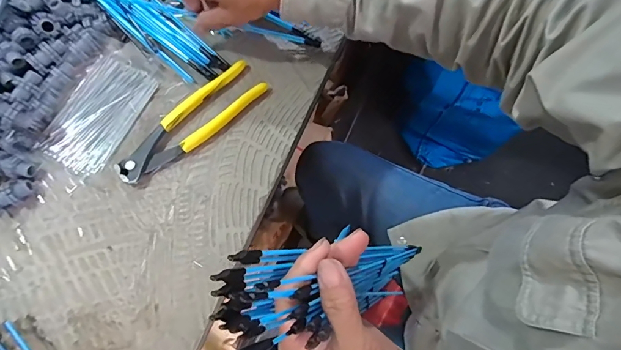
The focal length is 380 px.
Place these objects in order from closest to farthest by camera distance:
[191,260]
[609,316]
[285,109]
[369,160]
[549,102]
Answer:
1. [609,316]
2. [549,102]
3. [191,260]
4. [285,109]
5. [369,160]

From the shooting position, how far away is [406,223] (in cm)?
54.0

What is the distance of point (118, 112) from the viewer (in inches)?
15.68

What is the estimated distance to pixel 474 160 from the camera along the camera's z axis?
1111 mm

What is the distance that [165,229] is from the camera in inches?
14.22

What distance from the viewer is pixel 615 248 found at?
205 mm

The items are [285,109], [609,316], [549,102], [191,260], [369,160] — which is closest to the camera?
[609,316]

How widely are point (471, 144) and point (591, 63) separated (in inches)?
35.20

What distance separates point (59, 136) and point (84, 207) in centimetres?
8.4

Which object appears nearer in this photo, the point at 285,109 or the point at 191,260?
the point at 191,260

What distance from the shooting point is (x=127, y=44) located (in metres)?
0.41

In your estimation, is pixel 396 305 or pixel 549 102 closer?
pixel 549 102

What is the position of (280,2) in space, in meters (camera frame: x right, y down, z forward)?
(-0.026, -0.149, 0.328)

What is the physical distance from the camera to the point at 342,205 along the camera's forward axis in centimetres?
56.5

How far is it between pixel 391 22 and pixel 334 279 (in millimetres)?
217

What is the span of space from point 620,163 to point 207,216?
0.32 m

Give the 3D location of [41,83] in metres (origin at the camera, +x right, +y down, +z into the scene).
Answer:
(-0.270, -0.092, 0.380)

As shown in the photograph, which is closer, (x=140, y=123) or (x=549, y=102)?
(x=549, y=102)

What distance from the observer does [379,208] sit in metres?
0.55

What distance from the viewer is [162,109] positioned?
0.40 meters

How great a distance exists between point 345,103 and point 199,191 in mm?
781

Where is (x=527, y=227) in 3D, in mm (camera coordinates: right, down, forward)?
(164, 40, 286)

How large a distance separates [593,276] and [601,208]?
2.51 inches
